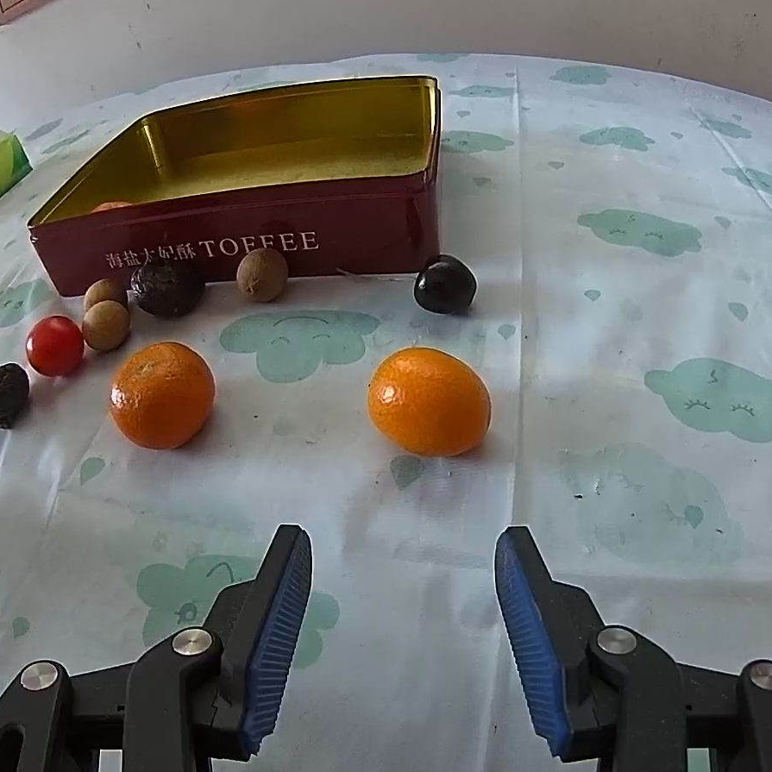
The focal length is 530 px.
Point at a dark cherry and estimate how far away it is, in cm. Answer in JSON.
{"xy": [444, 285], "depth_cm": 21.7}
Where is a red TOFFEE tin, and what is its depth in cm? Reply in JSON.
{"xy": [233, 251], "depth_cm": 24.5}
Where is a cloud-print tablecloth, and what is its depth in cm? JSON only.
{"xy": [750, 337], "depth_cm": 20.9}
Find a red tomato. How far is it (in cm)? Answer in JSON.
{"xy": [53, 346], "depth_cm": 21.1}
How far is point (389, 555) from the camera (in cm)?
16.0
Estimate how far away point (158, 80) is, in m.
0.699
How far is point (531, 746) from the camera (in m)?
0.119
